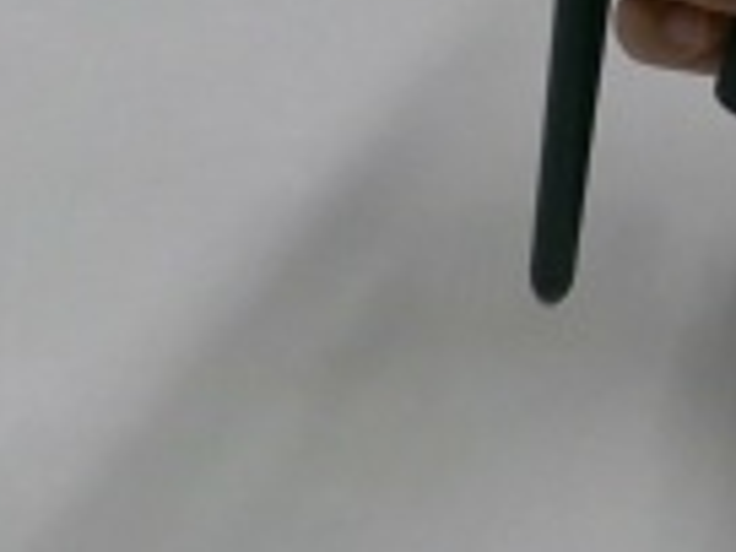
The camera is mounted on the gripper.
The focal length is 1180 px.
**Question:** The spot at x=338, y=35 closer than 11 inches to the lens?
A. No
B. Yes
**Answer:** A

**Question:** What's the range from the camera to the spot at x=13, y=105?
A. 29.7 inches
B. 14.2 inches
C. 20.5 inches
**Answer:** B

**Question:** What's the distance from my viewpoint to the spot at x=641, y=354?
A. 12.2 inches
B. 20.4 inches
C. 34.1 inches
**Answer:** A

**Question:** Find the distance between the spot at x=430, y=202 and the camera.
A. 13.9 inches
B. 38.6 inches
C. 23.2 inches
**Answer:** A

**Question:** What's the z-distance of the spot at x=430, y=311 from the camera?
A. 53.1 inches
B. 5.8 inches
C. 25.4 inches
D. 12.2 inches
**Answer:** D

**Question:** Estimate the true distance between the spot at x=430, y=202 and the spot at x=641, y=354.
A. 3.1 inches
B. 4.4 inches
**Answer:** A

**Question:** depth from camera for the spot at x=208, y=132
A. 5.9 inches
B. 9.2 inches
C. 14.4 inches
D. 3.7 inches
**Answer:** C

